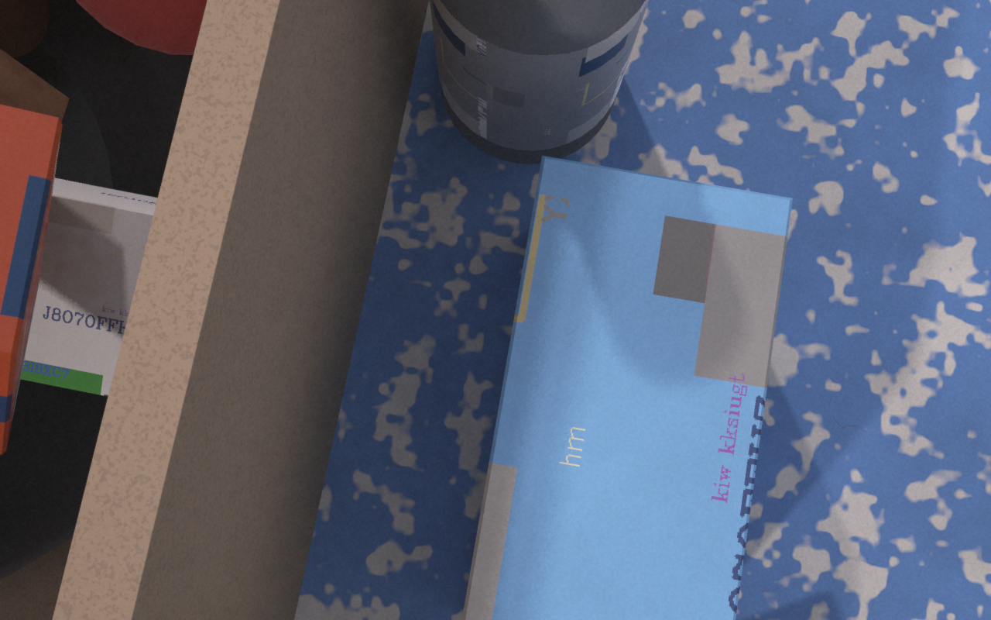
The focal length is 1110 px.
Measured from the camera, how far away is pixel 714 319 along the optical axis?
26.7 cm

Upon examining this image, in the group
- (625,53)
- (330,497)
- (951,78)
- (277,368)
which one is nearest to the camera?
(277,368)

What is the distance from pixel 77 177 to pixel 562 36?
0.174 metres

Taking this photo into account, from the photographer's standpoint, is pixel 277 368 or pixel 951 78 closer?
pixel 277 368

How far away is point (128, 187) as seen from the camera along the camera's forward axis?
344 mm

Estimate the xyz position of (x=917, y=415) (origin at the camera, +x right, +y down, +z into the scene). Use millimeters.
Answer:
(131, 33, 344)

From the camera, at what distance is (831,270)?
1.150 feet

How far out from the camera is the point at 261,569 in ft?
0.869

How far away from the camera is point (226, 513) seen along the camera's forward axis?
217mm

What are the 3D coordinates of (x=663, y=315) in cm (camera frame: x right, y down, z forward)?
(4.1, 0.1, 26.7)

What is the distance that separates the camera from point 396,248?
1.151ft

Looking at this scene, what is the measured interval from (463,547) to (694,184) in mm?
135

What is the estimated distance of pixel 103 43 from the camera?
0.348 m

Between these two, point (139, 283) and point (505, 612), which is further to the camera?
point (505, 612)

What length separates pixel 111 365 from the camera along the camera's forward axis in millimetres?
279

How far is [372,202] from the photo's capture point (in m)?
0.327

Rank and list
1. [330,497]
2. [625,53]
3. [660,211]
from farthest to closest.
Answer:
[330,497], [625,53], [660,211]

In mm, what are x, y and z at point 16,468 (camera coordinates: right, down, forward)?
(-140, 46, 324)

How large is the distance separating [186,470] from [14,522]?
161mm

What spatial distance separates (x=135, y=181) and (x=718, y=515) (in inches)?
8.02

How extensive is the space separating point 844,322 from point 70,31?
0.856 feet

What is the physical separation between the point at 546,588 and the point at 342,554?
0.099 m

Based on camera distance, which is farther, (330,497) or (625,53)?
(330,497)
